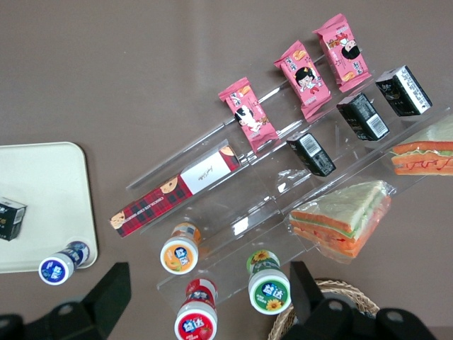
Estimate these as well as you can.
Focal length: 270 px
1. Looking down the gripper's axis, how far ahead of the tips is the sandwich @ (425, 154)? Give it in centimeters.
21.1
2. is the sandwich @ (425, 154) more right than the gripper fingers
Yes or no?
Yes.
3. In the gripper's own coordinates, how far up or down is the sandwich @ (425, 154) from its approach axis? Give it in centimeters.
up: 4.9
